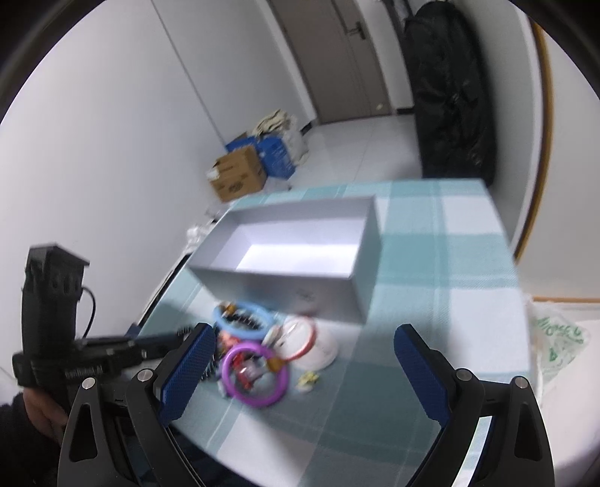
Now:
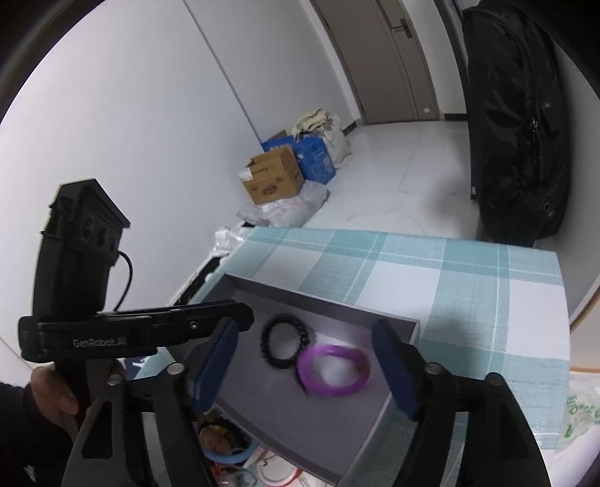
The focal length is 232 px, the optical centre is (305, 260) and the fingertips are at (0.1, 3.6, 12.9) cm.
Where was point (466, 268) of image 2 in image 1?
[408, 194]
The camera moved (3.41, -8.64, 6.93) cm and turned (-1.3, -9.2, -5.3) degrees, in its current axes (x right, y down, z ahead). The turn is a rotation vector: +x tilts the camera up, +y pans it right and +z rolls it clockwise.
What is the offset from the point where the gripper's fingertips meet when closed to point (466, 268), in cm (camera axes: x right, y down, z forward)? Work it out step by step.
Match in image 1: (408, 194)
Lens distortion: too large to triangulate
Estimated depth ≈ 18.5 cm
Right of the camera ≈ 15.6 cm
Down from the camera ≈ 0.8 cm
Offset = (right, down, depth) - fingertips = (15.6, 0.8, 18.5) - (0.1, 3.6, 12.9) = (15.5, -2.8, 5.6) cm
Is that point where the fingertips would close? no
